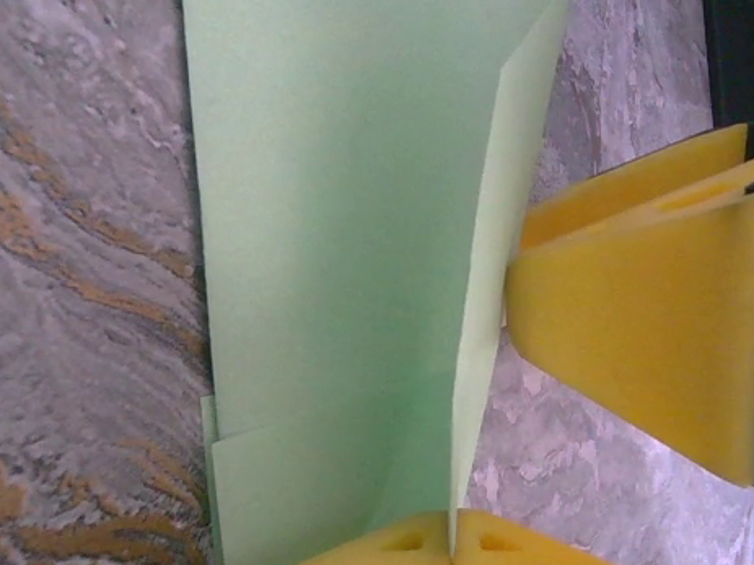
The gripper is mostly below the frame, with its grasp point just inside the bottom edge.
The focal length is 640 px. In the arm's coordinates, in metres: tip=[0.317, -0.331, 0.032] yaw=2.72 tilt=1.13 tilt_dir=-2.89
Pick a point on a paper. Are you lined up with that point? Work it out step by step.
Paper: at (355, 41)
Where the gripper would land, going straight down: (372, 537)
Gap right in the image ≈ -0.011 m
Gap up in the image ≈ 0.077 m
Image right, in the arm's axes = (cos(yaw), sin(yaw)) = (cos(2.72), sin(2.72)) = (-0.912, 0.409)
Image up, in the arm's axes = (-sin(yaw), cos(yaw)) = (-0.409, -0.912)
Move = gap right · image right + gap up · image up = -0.011 · (-0.912, 0.409) + 0.077 · (-0.409, -0.912) = (-0.021, -0.075) m
Target = tip + move = (0.317, -0.331) + (-0.021, -0.075) = (0.296, -0.406) m
Distance to move = √((-0.021)² + (-0.075)²) = 0.078 m
Lined up (within 0.02 m)? 0.078 ≥ 0.02, so no
